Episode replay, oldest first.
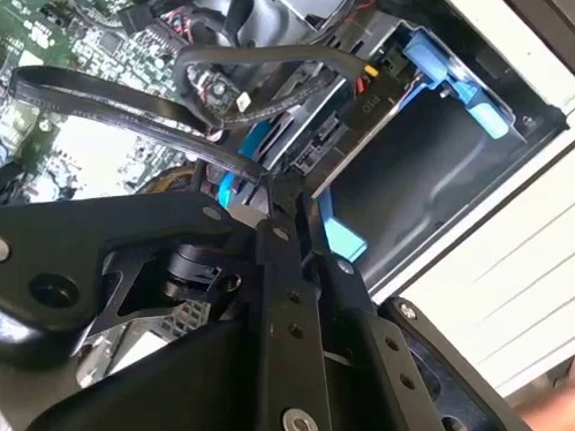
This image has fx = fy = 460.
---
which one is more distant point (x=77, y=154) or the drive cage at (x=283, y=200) point (x=77, y=154)
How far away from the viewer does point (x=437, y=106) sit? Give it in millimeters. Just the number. 267
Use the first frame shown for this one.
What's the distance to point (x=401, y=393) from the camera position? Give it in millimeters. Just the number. 78
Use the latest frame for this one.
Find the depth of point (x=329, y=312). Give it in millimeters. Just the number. 110
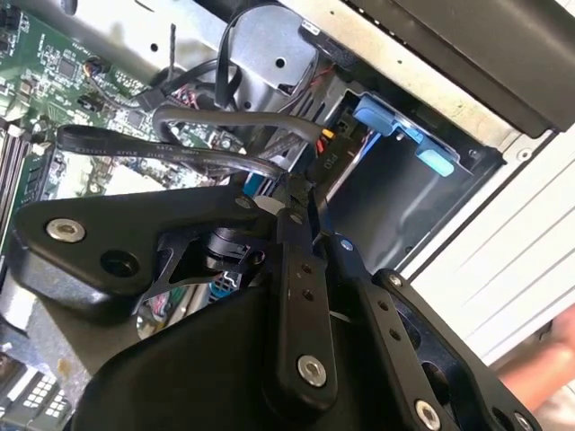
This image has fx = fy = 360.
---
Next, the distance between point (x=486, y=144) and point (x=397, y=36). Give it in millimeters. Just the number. 54
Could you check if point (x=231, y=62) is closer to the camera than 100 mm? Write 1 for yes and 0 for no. 0
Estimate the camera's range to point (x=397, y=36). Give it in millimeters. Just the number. 119
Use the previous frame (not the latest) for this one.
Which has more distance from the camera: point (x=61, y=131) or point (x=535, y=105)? point (x=61, y=131)
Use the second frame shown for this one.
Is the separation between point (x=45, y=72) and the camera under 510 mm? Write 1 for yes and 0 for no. 1
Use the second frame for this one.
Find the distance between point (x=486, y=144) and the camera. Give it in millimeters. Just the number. 135
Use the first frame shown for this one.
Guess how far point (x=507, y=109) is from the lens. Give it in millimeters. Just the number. 170
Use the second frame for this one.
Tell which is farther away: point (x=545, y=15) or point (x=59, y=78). point (x=59, y=78)
